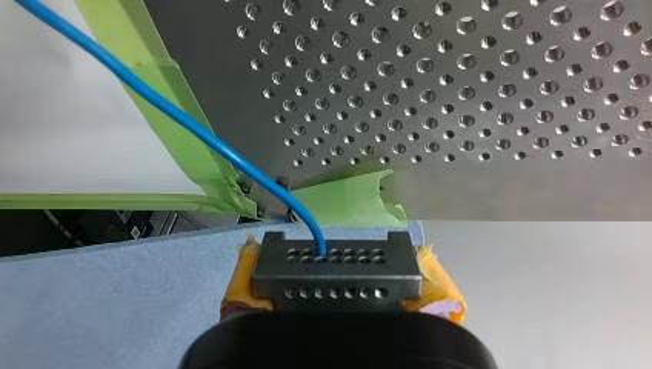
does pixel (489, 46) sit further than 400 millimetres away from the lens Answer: No
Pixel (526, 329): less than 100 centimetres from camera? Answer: Yes
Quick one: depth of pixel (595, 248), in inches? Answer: About 13.7 inches
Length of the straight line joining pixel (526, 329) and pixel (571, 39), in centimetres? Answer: About 36.0 centimetres
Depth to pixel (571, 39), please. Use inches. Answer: About 8.4 inches
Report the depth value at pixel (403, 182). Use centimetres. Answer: About 31.5 centimetres
